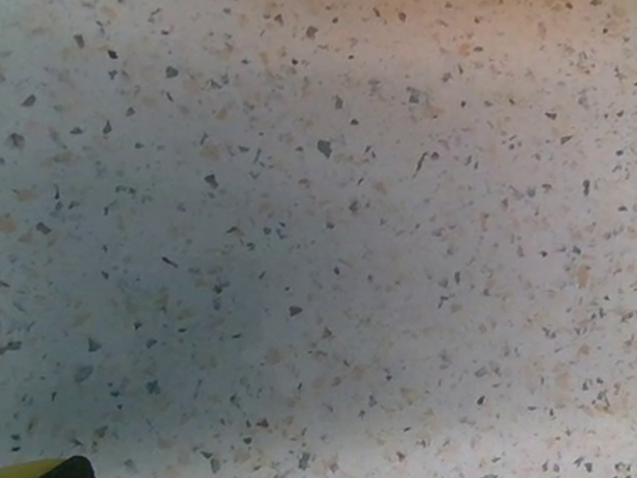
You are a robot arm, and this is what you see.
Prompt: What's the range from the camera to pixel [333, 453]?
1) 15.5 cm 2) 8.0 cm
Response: 1

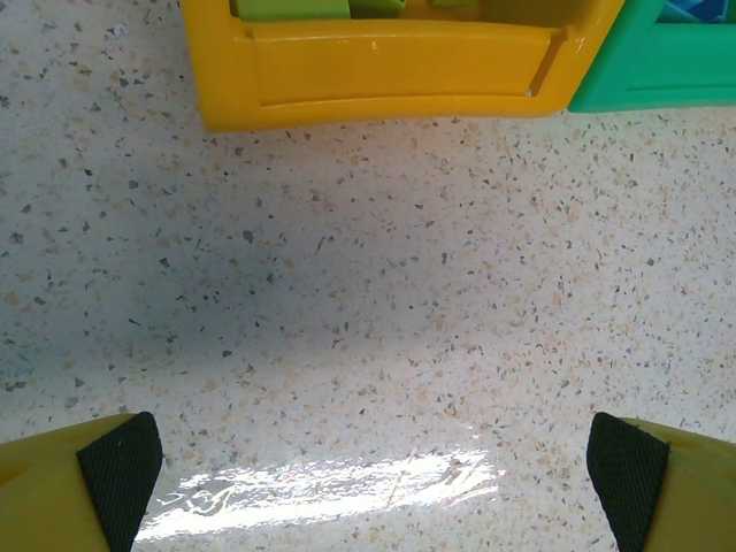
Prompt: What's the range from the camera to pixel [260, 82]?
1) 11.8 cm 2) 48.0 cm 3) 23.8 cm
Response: 1

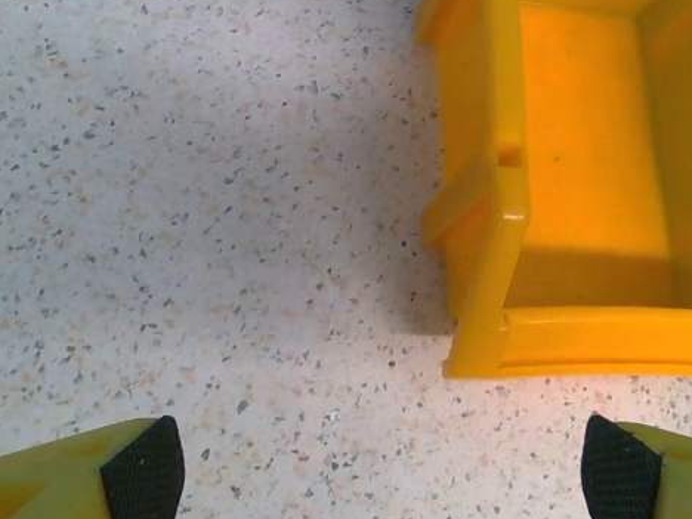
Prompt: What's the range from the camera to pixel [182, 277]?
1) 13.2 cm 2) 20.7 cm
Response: 2

